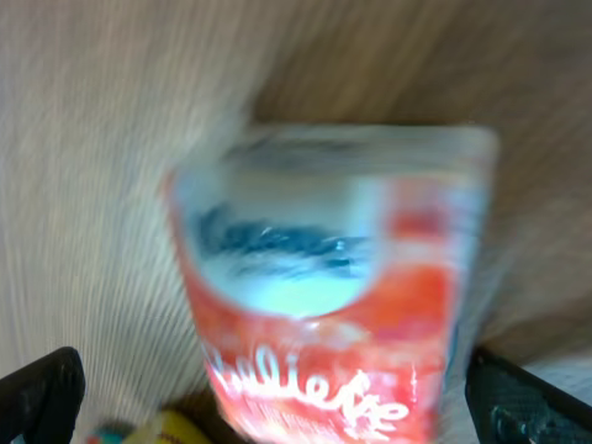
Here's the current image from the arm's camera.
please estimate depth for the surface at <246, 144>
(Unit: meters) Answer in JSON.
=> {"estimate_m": 0.096}
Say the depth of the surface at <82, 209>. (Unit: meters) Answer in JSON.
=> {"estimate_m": 0.136}
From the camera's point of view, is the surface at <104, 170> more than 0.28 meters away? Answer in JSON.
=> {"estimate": false}
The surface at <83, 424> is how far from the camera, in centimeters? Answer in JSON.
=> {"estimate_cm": 23.4}
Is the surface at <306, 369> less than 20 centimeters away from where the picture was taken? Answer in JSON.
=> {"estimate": true}
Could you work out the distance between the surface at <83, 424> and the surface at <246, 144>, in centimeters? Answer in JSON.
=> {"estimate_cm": 23.0}
